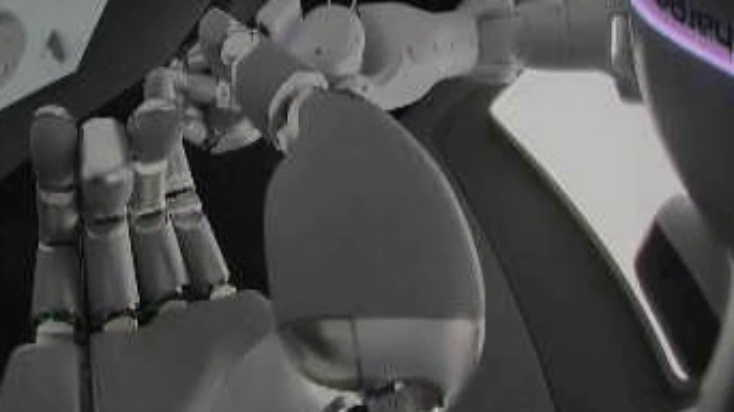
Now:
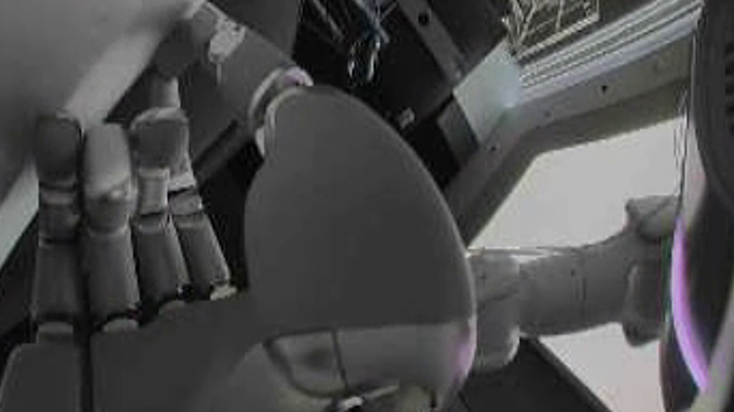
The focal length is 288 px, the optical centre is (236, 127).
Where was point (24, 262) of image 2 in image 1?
out of view
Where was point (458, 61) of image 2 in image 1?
out of view
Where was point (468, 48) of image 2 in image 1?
out of view
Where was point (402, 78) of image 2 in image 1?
out of view
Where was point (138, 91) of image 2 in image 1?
out of view
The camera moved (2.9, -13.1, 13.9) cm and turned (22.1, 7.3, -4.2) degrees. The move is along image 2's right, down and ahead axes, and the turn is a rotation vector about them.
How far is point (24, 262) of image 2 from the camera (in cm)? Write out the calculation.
In image 1: out of view, so can't triangulate
Depth ≈ 18.3 cm
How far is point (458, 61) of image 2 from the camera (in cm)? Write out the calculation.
In image 1: out of view, so can't triangulate
Depth ≈ 81.2 cm
